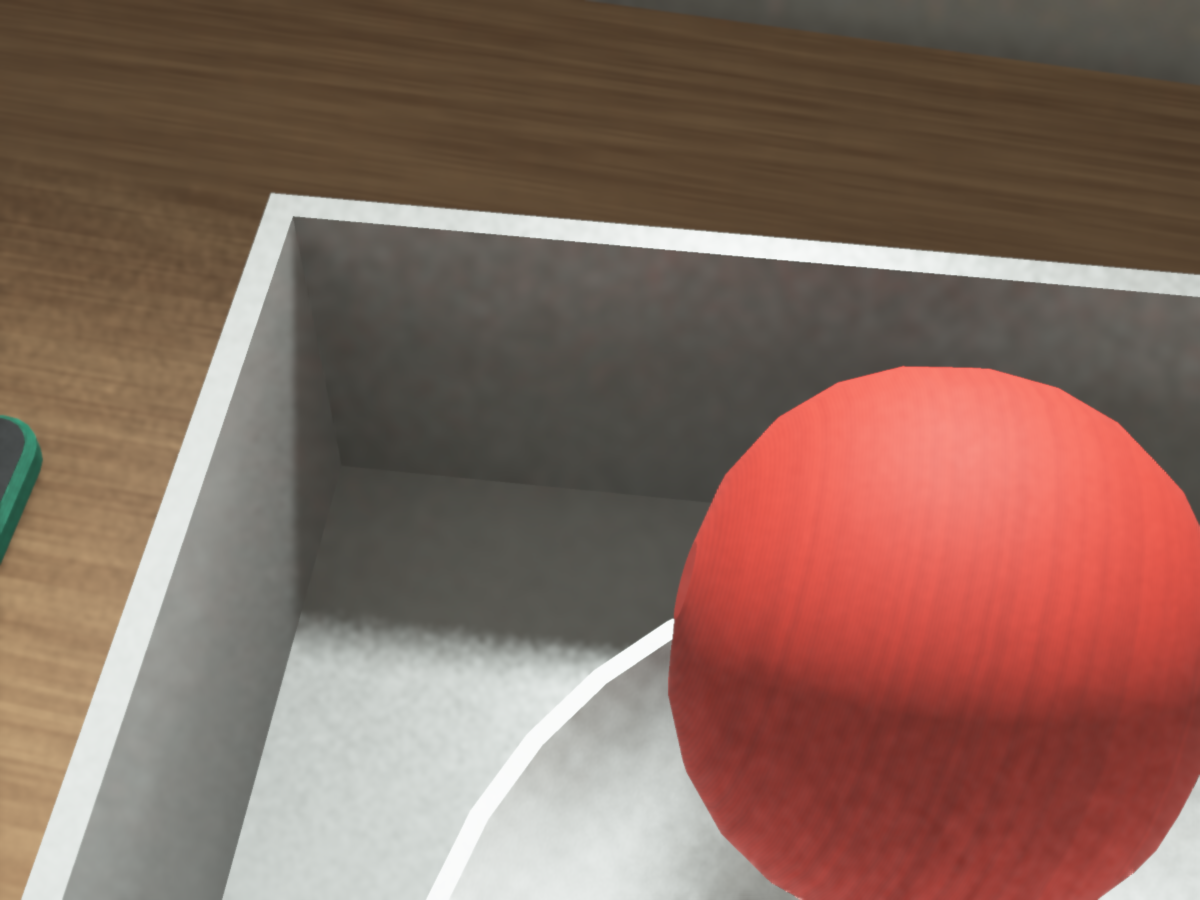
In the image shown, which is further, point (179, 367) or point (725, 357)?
point (179, 367)

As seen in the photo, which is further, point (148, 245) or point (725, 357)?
point (148, 245)

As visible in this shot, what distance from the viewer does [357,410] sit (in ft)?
1.09

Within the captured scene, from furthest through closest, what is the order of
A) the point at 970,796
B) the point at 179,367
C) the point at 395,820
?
the point at 179,367 → the point at 395,820 → the point at 970,796

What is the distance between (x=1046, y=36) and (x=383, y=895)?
29.1 cm

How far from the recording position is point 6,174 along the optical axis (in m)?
0.41

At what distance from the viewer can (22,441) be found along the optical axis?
0.34 metres

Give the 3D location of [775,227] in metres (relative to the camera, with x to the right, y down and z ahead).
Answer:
(0.042, -0.053, 0.396)

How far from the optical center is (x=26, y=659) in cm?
32.2

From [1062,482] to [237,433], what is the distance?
5.24 inches

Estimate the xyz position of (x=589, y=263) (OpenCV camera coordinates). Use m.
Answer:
(-0.002, -0.033, 0.291)

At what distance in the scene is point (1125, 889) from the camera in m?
0.28

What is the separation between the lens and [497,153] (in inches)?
16.22

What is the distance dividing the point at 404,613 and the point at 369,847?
4.9cm

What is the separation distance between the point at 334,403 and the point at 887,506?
0.15m

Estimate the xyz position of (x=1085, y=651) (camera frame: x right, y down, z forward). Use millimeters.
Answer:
(59, 24, 200)

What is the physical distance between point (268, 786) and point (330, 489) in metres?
0.07

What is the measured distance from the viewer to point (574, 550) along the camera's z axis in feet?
1.10

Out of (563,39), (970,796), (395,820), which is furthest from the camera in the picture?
(563,39)

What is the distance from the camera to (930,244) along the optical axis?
39.3 cm

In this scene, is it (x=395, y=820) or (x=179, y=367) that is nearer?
(x=395, y=820)

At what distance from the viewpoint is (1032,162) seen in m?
0.41

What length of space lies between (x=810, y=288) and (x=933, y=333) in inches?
0.96
